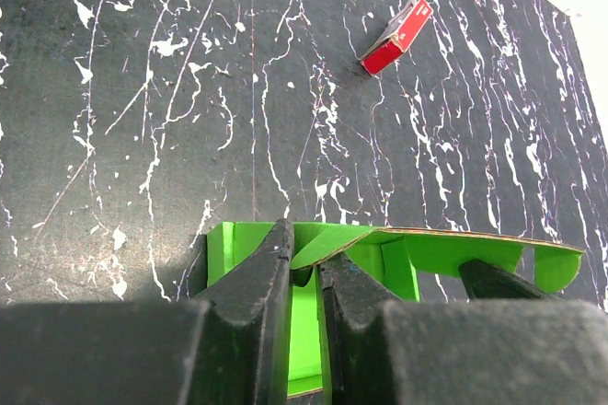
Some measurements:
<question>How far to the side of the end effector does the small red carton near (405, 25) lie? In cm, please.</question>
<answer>From here, 7 centimetres right.</answer>
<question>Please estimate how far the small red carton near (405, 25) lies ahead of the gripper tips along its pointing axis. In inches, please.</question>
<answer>8 inches more.</answer>
